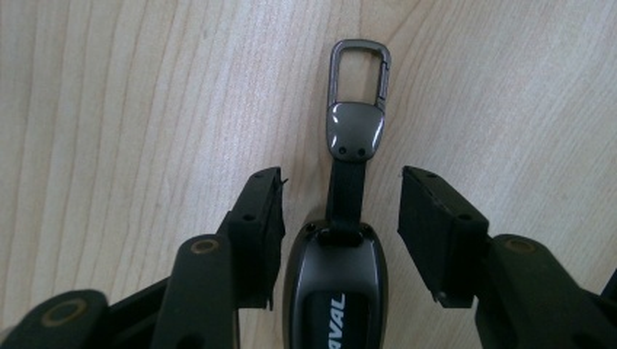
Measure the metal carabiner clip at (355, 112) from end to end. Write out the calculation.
Real size ≈ 4.2 cm
Opposite edges: (352, 160), (362, 39)
Apparent size = √((362 − 352)² + (160 − 39)²) = 121 px
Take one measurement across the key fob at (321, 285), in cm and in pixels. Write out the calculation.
Real size ≈ 3.8 cm
Opposite edges: (285, 285), (386, 285)
Apparent size = 386 − 285 = 101 px
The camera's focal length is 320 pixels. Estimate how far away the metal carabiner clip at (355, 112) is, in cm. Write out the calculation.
Depth = focal length × real size / apparent size = 320 × 4.2 / 121 = 11.1 cm
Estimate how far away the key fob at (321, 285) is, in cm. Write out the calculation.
Depth = focal length × real size / apparent size = 320 × 3.8 / 101 = 12.0 cm
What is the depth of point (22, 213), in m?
0.130
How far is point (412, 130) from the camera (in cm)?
12.1
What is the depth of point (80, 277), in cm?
13.7
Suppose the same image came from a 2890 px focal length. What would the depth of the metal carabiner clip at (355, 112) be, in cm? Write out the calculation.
Depth = focal length × real size / apparent size = 2890 × 4.2 / 121 = 100.3 cm
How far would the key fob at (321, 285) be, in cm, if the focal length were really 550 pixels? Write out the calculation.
Depth = focal length × real size / apparent size = 550 × 3.8 / 101 = 20.7 cm
